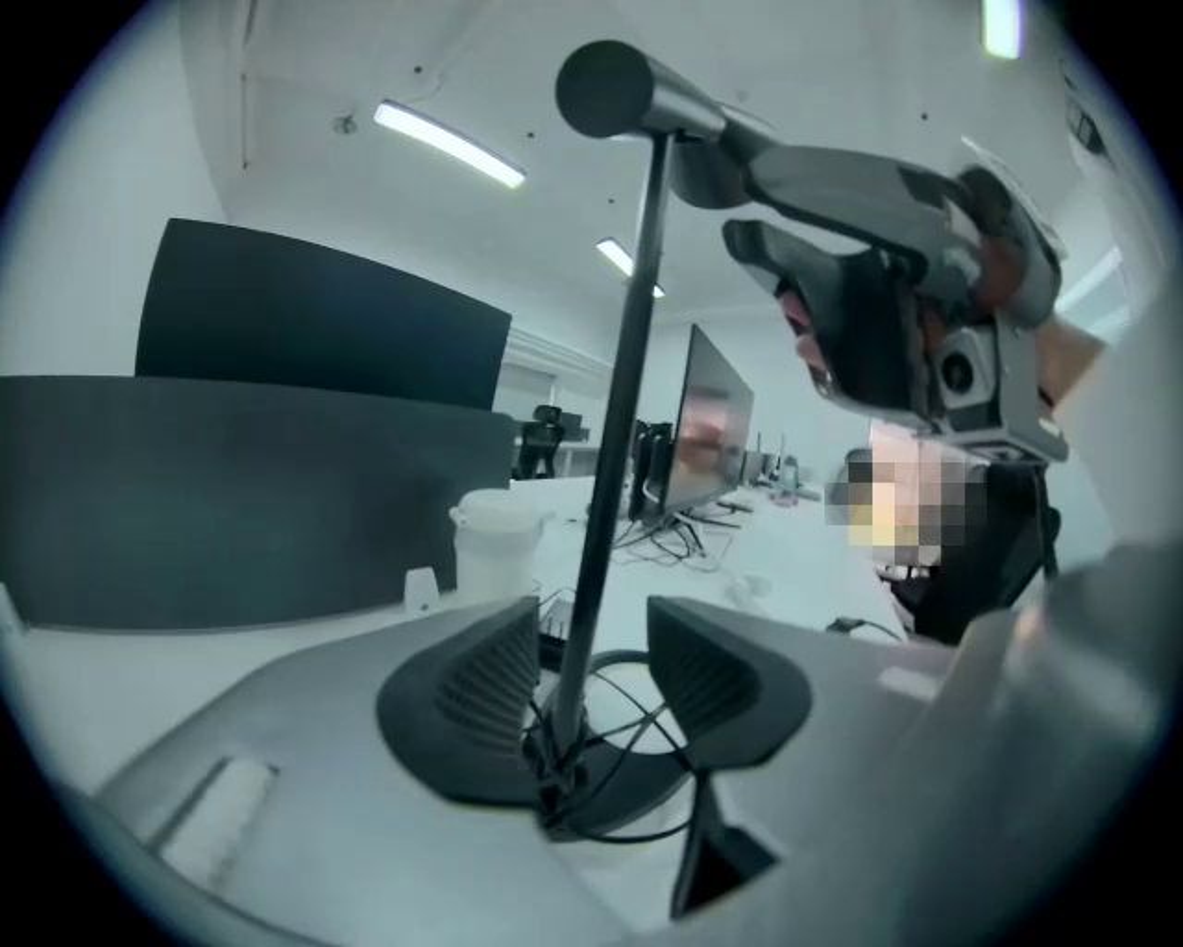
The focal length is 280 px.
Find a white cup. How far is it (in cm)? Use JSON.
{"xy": [496, 546], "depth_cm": 22.4}
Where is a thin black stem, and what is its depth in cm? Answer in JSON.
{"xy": [620, 428], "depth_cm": 9.8}
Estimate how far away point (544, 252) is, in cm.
322.1
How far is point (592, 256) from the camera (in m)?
3.304
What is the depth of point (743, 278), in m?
3.295
